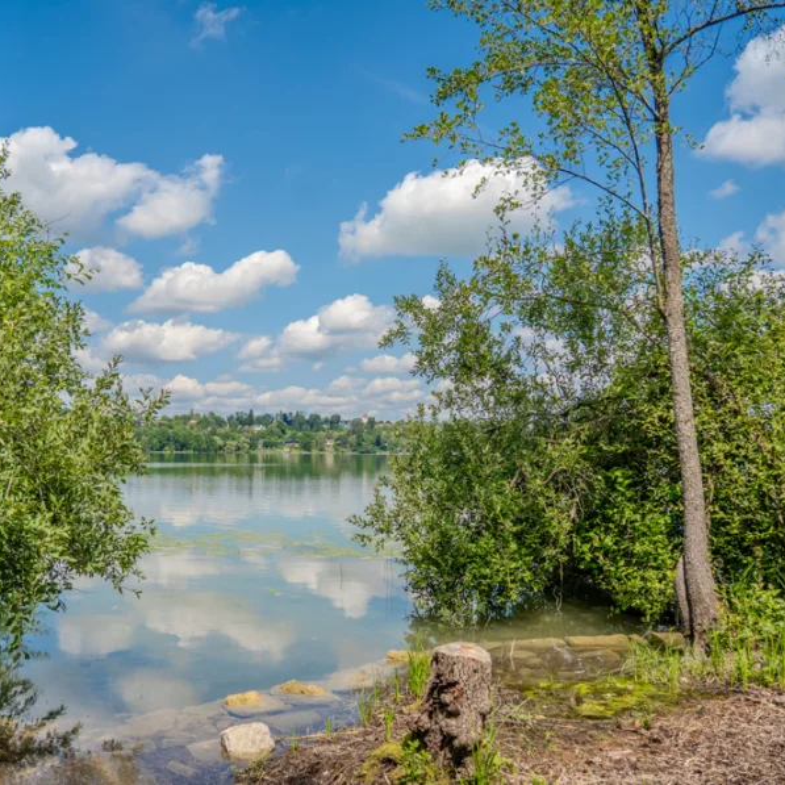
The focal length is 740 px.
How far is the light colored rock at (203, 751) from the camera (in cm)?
807.4
